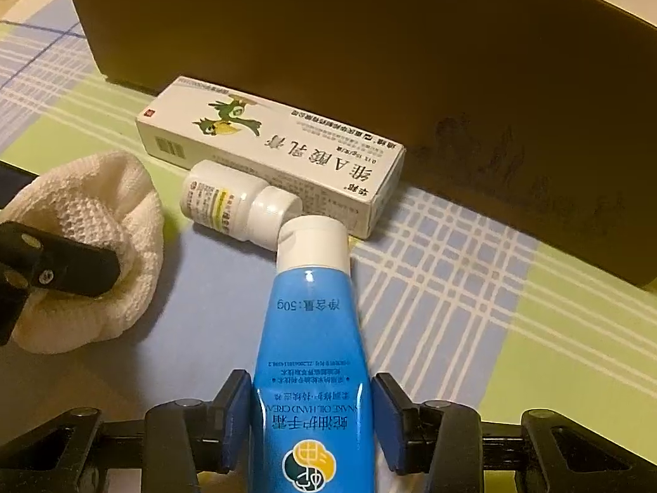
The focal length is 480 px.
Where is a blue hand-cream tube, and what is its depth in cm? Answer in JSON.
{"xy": [311, 447], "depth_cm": 12.7}
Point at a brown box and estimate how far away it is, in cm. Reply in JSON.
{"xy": [567, 69], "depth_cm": 13.0}
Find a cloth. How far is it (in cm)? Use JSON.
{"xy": [103, 201], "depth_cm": 16.7}
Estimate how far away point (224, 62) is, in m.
0.211
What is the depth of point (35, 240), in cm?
11.9
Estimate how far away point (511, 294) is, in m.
0.191
